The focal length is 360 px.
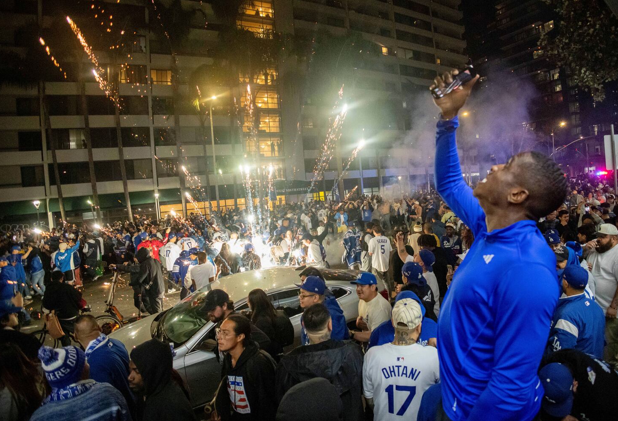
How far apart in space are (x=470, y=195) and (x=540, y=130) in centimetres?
8984

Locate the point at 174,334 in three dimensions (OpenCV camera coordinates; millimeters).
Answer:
(-2040, 1876, 5502)

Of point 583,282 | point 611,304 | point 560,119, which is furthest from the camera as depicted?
point 560,119

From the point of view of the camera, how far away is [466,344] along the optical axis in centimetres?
140

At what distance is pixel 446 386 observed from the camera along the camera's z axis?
59.1 inches

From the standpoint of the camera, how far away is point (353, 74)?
43.3 m

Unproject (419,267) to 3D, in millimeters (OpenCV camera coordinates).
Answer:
(1494, 773, 4848)

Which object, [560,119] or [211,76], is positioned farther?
[560,119]

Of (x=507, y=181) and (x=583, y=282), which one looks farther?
(x=583, y=282)

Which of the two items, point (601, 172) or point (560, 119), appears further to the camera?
point (560, 119)

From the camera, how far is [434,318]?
5321 millimetres

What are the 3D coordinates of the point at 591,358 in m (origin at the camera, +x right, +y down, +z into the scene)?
(1.89, 0.99, 2.35)

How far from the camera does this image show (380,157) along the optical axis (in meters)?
53.0

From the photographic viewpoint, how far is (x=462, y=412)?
142 cm

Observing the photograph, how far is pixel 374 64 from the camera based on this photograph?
5448cm

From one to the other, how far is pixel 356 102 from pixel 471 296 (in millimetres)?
51751

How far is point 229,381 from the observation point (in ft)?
10.6

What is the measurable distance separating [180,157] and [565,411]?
39.2 meters

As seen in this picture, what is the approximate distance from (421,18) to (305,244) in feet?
212

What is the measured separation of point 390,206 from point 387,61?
41.6 metres

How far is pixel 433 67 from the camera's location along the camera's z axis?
6273cm

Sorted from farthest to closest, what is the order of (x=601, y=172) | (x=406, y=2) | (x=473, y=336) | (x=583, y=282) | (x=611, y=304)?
(x=406, y=2)
(x=601, y=172)
(x=611, y=304)
(x=583, y=282)
(x=473, y=336)

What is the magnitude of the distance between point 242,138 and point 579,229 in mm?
34440
